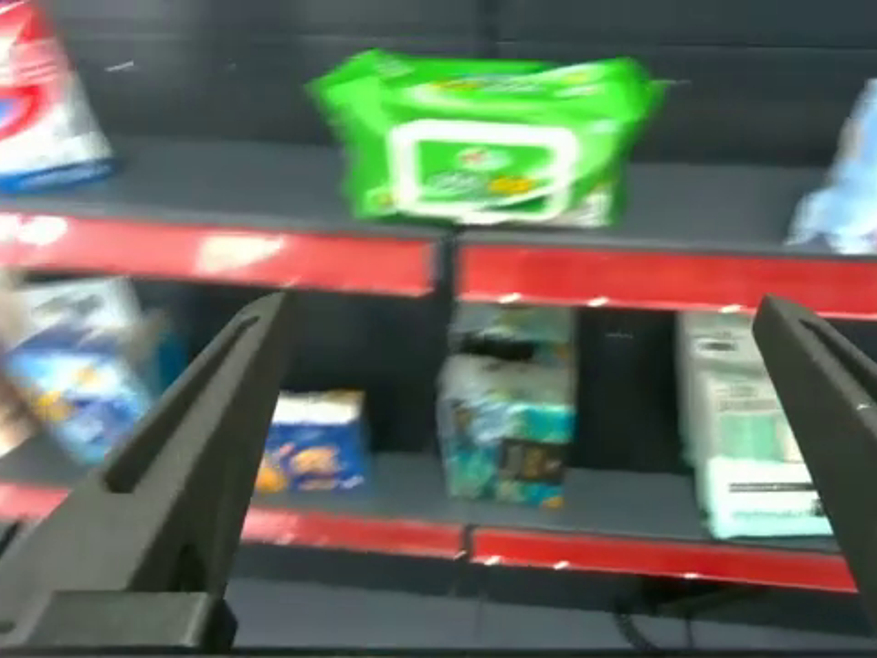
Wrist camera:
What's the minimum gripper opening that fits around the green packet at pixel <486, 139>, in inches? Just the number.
4.4
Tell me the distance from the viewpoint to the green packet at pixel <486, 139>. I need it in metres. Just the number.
0.389
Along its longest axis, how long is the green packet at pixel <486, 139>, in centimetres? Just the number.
19.6
